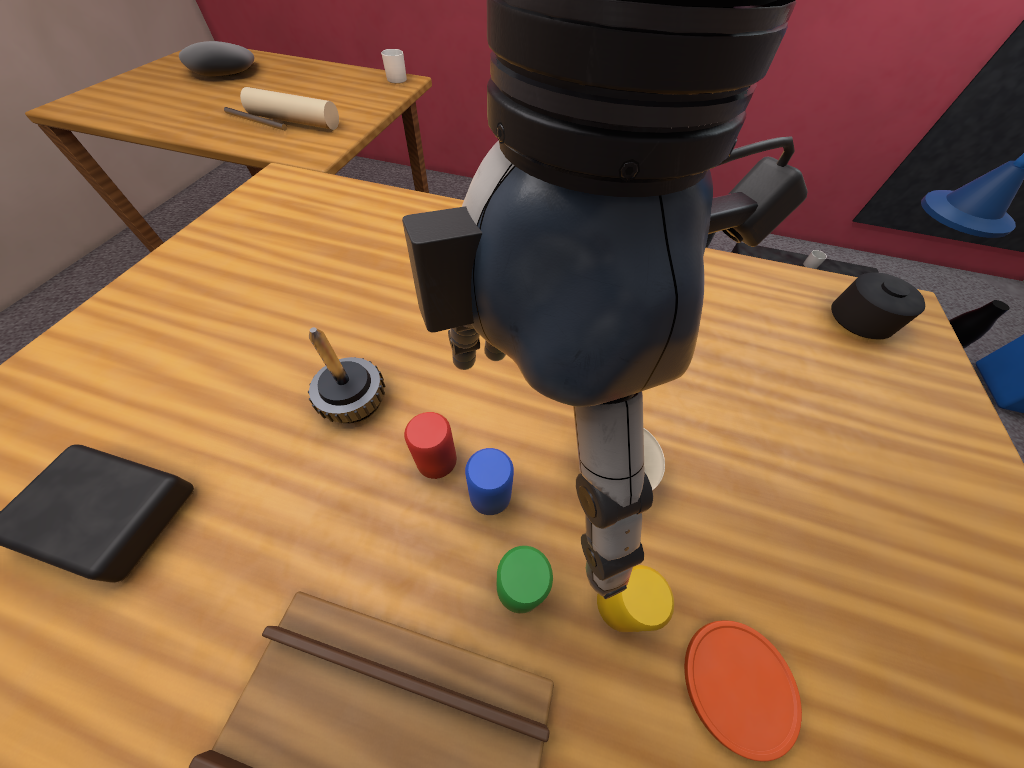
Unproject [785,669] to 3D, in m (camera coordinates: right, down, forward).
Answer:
(0.291, 0.304, 0.399)

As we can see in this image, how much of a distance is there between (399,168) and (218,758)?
8.936ft

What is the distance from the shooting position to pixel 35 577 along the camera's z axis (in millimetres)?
428

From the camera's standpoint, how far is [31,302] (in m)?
1.646

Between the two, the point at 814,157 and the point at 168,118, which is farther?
the point at 814,157

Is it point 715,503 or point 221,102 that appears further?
point 221,102

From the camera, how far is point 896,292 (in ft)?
2.113

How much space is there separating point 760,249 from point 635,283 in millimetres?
2032

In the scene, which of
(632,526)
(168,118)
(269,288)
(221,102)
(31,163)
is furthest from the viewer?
(31,163)

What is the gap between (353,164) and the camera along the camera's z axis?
2410 mm

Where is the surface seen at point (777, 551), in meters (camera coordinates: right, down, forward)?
(0.335, 0.212, 0.474)

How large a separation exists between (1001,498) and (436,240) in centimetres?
84.8

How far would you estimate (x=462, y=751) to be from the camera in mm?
355

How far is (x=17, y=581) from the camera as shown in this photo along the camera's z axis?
0.426 meters

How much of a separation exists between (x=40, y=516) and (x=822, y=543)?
933 mm

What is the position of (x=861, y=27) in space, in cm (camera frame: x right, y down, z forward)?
(135.6, -138.3, 145.7)

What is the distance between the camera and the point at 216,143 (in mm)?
1005

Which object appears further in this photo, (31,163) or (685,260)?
(31,163)

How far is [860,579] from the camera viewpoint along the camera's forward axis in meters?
0.460

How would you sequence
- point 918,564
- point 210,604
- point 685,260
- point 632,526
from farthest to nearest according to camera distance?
point 918,564 > point 210,604 > point 632,526 > point 685,260

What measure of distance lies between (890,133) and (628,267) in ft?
8.350

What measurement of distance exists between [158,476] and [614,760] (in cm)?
59.0

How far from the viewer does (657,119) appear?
68 millimetres
